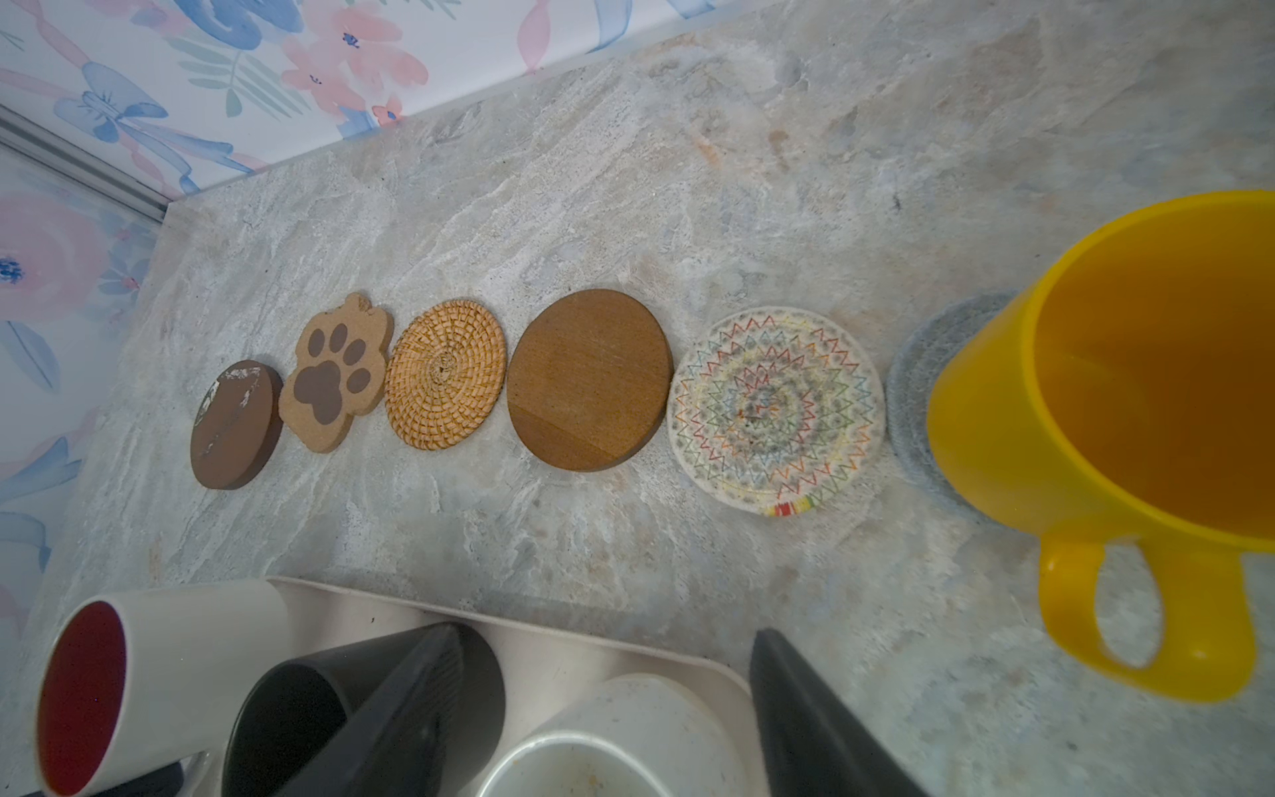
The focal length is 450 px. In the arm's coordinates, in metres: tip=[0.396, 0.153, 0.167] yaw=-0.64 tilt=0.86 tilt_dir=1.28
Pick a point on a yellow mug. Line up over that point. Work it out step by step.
Yellow mug: at (1117, 372)
Spot straight below the gripper: (709, 598)
Gap right in the picture ≈ 0.171 m
Gap up in the picture ≈ 0.081 m
Picture right, in the arm's axes = (cos(yaw), sin(yaw)) = (cos(-0.64), sin(-0.64)) = (0.802, -0.597)
Picture up, in the arm's axes = (-sin(yaw), cos(yaw)) = (0.597, 0.802)
Move = gap right * picture right + gap up * picture up = 0.171 * (0.802, -0.597) + 0.081 * (0.597, 0.802) = (0.185, -0.037) m
Target = tip + move = (0.396, 0.153) + (0.185, -0.037) = (0.581, 0.116) m
Distance to move = sqrt(0.185^2 + (-0.037)^2) = 0.189 m
Lined up before the move (within 0.02 m)? 0.189 >= 0.02, so no
